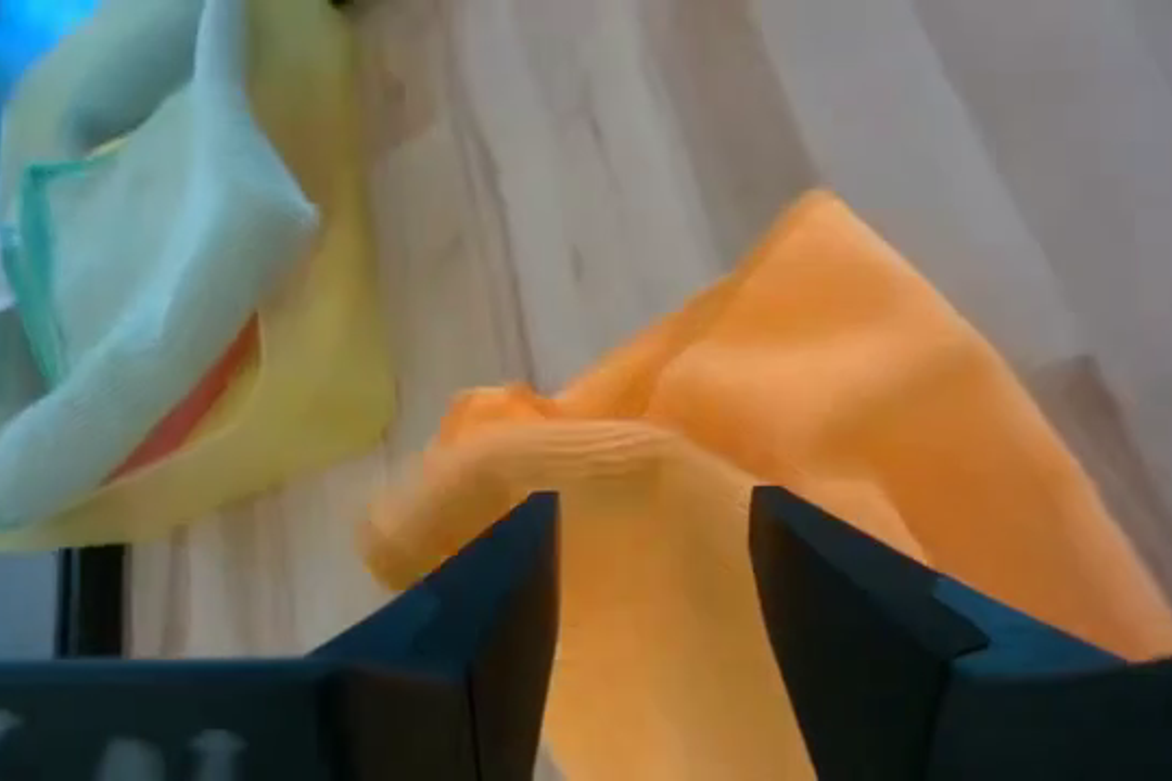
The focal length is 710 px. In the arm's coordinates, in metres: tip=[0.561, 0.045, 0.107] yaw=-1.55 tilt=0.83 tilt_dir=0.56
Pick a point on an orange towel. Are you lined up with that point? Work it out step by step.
Orange towel: at (812, 382)
Spot straight below the gripper: (804, 575)
Error right in the picture ≈ 0.013 m
Error up in the picture ≈ 0.046 m
Picture right, in the arm's axes = (cos(yaw), sin(yaw)) = (cos(-1.55), sin(-1.55)) = (0.021, -1.000)
Picture up, in the arm's axes = (-sin(yaw), cos(yaw)) = (1.000, 0.021)
Move = error right × picture right + error up × picture up = 0.013 × (0.021, -1.000) + 0.046 × (1.000, 0.021) = (0.046, -0.012) m
New position = tip + move = (0.561, 0.045) + (0.046, -0.012) = (0.607, 0.033) m
Distance to move = √(0.046² + (-0.012)²) = 0.048 m
Lined up (within 0.02 m)? 0.048 ≥ 0.02, so no
